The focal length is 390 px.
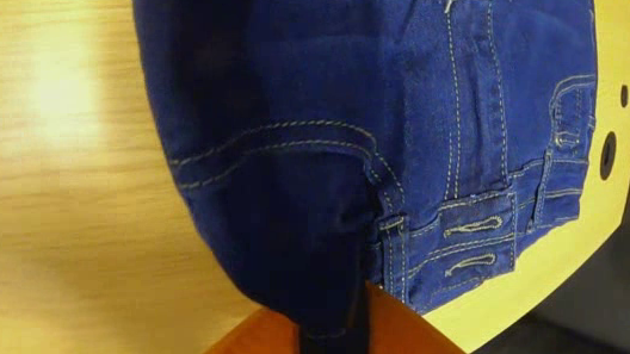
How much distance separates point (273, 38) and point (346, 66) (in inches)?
1.19

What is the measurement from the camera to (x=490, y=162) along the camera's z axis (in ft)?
0.641

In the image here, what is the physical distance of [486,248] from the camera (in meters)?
0.214

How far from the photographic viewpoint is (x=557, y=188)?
0.249 meters

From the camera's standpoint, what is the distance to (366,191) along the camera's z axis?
15.3 cm

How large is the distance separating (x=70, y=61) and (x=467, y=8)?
0.177 m

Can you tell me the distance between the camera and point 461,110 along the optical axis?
174 millimetres

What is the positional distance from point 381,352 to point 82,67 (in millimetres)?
131

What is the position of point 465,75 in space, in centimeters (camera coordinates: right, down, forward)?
(7.5, -5.5, 17.1)

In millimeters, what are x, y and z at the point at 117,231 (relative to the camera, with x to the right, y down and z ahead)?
(-68, 24, 119)

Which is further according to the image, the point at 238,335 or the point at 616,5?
the point at 616,5

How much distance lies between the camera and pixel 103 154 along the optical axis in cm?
11.1

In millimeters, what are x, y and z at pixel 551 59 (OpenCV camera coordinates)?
(163, -85, 213)

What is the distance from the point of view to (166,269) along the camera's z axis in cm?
13.0

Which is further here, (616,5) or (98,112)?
(616,5)

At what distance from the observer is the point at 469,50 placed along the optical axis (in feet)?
0.555

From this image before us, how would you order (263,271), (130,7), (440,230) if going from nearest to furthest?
(130,7) → (263,271) → (440,230)

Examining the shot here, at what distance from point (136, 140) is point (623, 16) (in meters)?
0.493

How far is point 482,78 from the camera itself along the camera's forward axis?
0.585ft

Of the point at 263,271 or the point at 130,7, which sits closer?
the point at 130,7

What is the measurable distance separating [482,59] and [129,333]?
22.1 centimetres

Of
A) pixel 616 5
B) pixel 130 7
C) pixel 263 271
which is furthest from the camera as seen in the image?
pixel 616 5

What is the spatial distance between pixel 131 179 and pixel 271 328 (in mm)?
71
